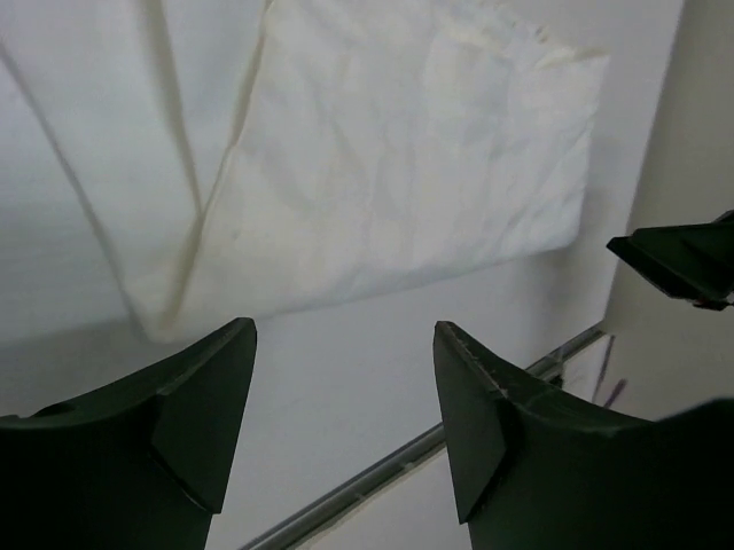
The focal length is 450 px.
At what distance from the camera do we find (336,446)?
0.322 metres

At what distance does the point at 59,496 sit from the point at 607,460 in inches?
2.60

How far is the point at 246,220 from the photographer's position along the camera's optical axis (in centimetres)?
21.1

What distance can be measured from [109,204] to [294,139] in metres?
0.085

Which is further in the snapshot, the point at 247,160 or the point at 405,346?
the point at 405,346

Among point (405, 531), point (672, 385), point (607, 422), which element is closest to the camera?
point (607, 422)

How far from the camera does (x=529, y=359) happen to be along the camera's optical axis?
1.767 ft

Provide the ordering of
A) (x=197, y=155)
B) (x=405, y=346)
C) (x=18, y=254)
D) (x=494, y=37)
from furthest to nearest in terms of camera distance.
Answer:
(x=405, y=346), (x=494, y=37), (x=197, y=155), (x=18, y=254)

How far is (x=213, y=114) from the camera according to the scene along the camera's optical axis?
0.626ft

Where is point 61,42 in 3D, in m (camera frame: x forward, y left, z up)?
(0.149, 0.099, 0.079)

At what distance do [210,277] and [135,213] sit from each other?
0.144 feet

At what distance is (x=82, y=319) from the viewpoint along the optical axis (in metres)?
0.179

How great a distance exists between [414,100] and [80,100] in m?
0.164

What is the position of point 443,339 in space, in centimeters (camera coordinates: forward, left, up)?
(13.1, -2.5, -1.8)

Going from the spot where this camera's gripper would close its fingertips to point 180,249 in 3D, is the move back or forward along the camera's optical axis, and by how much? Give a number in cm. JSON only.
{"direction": "forward", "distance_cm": 4.9}

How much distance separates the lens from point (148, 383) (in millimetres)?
90

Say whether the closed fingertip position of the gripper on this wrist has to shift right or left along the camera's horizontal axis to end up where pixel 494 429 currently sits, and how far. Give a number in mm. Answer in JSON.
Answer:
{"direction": "right", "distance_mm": 30}

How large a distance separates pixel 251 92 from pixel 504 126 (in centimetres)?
19.5

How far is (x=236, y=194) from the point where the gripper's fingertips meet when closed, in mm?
96

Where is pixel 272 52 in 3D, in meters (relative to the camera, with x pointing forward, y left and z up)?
(0.194, 0.037, 0.099)

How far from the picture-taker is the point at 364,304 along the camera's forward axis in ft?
0.975

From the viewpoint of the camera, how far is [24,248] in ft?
0.520

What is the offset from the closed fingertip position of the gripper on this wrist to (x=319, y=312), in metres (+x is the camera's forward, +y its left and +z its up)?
(0.122, 0.018, -0.003)

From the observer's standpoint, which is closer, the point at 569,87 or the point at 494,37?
the point at 494,37

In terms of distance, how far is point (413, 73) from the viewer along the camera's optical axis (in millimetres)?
248

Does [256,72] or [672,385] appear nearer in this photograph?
[256,72]

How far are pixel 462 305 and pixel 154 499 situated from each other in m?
0.334
